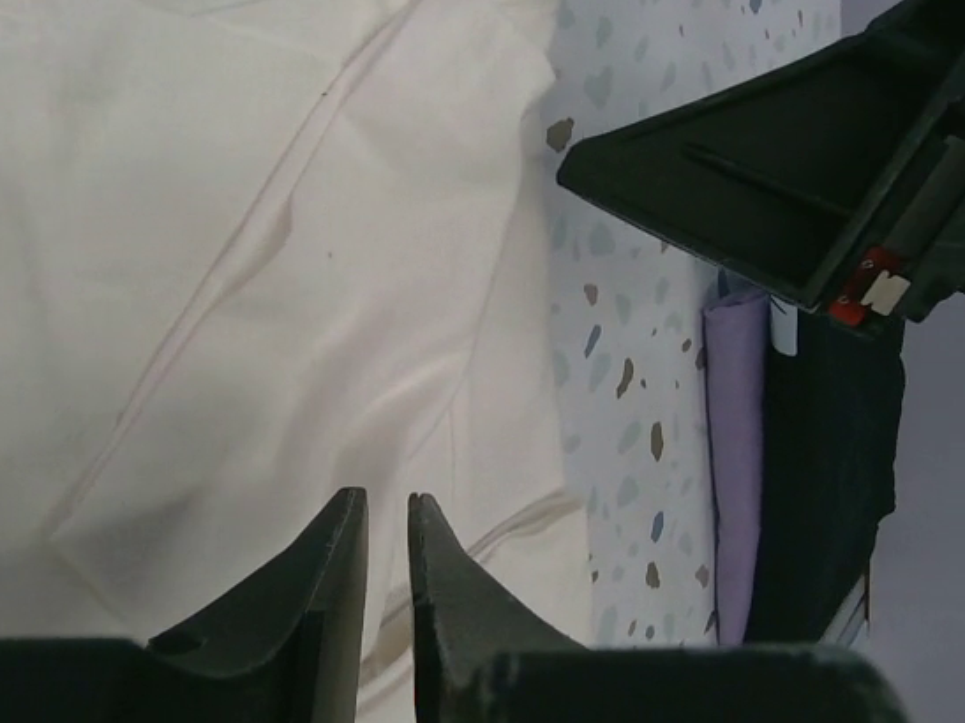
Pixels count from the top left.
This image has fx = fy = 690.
To line up with the black t-shirt near (837, 473), should the gripper sidestep left or right? Answer: right
State whether the lilac t-shirt near (736, 455) appears to the left or right of the gripper in the photo. Answer: right
Does 7 cm of forward motion undershoot the lilac t-shirt near (736, 455), in terms of where the gripper's fingertips end up? Answer: yes
